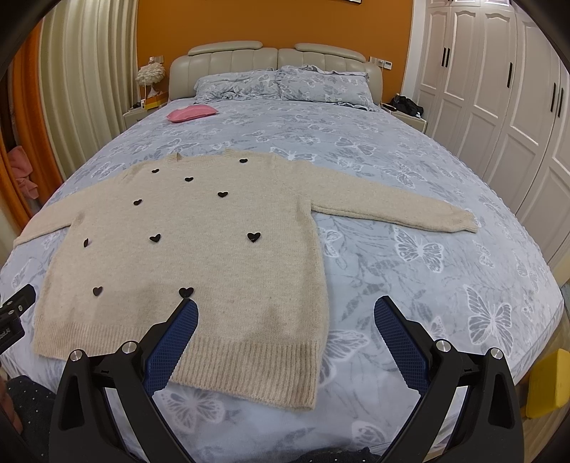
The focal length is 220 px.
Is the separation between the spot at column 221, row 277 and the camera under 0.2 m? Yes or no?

No

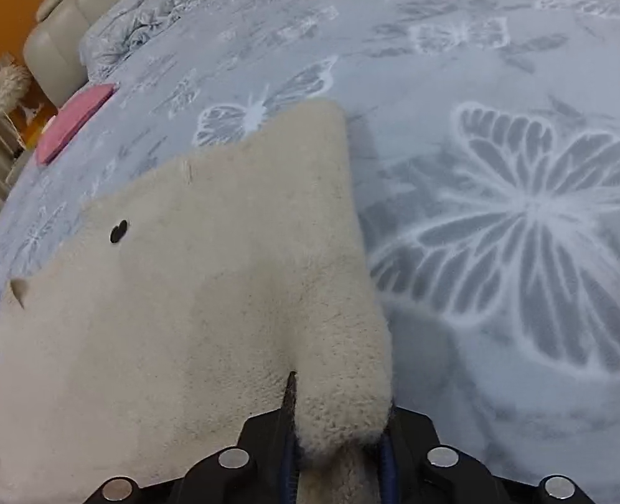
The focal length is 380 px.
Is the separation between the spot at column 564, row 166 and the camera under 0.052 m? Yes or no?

No

